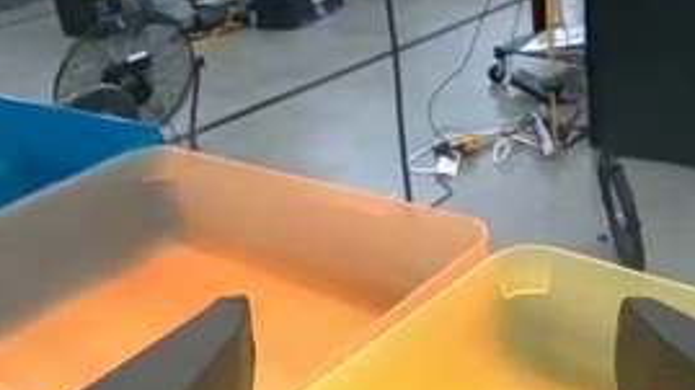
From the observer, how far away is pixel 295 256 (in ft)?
1.458

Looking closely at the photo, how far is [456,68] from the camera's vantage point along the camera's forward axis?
12.052 ft

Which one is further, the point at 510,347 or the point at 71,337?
the point at 71,337

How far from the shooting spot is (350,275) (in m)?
0.419

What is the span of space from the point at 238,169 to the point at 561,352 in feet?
0.641

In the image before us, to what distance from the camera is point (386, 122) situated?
3.312 metres

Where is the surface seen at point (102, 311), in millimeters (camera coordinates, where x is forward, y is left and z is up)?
(472, 137, -65)

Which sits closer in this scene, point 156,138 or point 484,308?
point 484,308

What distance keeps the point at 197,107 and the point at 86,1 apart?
82.98 inches

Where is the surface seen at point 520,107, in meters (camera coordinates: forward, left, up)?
(3.137, -0.653, 0.330)

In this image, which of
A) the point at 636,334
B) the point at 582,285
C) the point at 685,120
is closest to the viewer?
the point at 636,334

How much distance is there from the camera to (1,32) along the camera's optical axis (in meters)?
5.390

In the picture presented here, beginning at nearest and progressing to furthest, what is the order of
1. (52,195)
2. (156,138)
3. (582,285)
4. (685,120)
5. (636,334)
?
(636,334) < (582,285) < (52,195) < (156,138) < (685,120)

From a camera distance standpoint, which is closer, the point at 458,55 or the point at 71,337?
the point at 71,337

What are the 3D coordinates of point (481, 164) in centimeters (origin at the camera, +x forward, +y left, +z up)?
(271.9, -43.9, 10.1)

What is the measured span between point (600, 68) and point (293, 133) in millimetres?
1321

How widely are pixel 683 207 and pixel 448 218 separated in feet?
6.884

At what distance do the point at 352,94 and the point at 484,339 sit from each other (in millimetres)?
3375

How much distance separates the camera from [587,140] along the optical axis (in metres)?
2.703

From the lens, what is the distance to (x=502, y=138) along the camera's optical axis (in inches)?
111.03

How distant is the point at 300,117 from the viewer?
11.486ft

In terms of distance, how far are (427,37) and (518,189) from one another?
5.967 ft

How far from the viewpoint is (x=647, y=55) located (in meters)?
2.357
